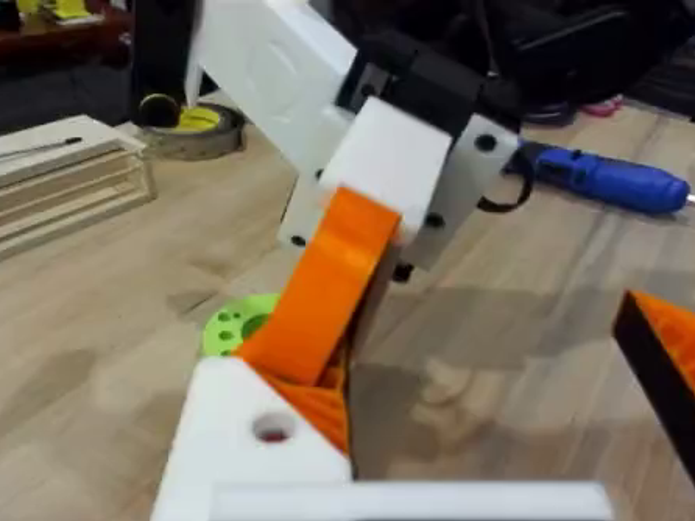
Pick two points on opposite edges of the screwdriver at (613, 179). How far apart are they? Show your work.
Actual size ≈ 4.3 cm
Opposite edges: (608, 202), (619, 161)
Size in pixels = √((619 − 608)² + (202 − 161)²) = 42 px
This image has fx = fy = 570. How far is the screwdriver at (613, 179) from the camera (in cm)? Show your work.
Distance = focal length × actual size / size in pixels = 570 × 4.3 / 42 = 58.4 cm
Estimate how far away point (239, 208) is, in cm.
55.2
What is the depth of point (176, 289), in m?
0.448
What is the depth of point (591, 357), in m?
0.420
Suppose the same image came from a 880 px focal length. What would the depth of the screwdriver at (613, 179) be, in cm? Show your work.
Distance = focal length × actual size / size in pixels = 880 × 4.3 / 42 = 90.1 cm
